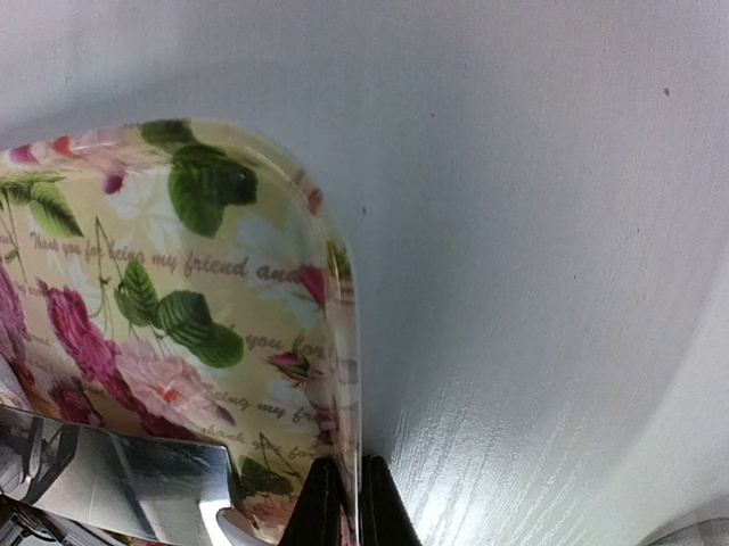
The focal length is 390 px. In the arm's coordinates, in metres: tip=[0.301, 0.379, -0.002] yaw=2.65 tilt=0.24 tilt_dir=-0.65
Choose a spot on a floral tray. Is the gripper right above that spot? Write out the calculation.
Floral tray: pixel (178, 289)
Going straight down, the gripper lands at: (366, 465)
Gap right in the image ≈ -0.041 m
Gap up in the image ≈ 0.049 m
Image right, in the arm's axes = (cos(yaw), sin(yaw)) = (cos(2.65), sin(2.65)) = (-0.882, 0.472)
Image up, in the arm's axes = (-sin(yaw), cos(yaw)) = (-0.472, -0.882)
Move = gap right * image right + gap up * image up = -0.041 * (-0.882, 0.472) + 0.049 * (-0.472, -0.882) = (0.013, -0.063) m
New position = tip + move = (0.301, 0.379) + (0.013, -0.063) = (0.314, 0.316) m
Length of the move = sqrt(0.013^2 + (-0.063)^2) = 0.064 m
Lined up (within 0.02 m)? 0.064 >= 0.02, so no
